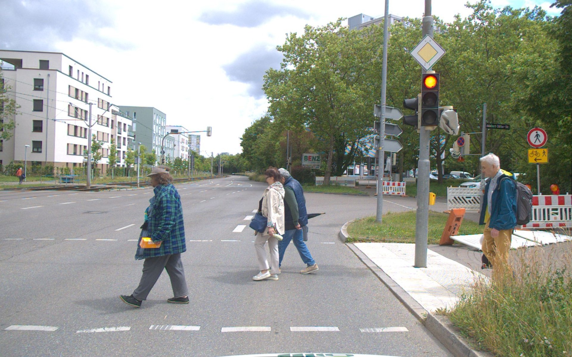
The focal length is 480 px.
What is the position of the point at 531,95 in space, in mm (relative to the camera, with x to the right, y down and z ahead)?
(8029, -2558, 16051)

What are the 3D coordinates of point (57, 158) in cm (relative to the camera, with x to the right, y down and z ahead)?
(-3432, -241, 7091)

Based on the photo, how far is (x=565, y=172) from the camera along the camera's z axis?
17.9m

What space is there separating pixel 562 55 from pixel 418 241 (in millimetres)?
9657

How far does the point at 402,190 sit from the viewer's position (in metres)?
40.9

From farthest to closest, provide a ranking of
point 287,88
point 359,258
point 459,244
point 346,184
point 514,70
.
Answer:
point 346,184 > point 287,88 > point 514,70 > point 459,244 > point 359,258

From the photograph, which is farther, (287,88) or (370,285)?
(287,88)

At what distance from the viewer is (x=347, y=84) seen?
155 feet

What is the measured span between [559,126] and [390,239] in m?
13.0

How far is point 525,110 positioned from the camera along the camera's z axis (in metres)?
17.3

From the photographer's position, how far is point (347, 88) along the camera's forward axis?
44.0 metres

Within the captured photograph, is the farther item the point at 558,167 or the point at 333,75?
the point at 333,75

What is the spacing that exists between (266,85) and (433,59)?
3728 cm

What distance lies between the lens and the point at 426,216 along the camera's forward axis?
53.0 ft

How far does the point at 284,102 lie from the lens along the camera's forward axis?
41.3 metres

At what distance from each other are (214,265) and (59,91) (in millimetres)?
71816

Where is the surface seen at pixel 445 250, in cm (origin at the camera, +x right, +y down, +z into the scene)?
(321, 149, 996)

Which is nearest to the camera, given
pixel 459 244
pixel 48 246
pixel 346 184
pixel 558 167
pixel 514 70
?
pixel 48 246

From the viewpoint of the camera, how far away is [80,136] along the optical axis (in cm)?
7941

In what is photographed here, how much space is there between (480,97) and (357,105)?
10330 millimetres

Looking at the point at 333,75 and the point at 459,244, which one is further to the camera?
the point at 333,75

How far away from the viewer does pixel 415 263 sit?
836cm

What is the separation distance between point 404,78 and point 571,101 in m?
26.5
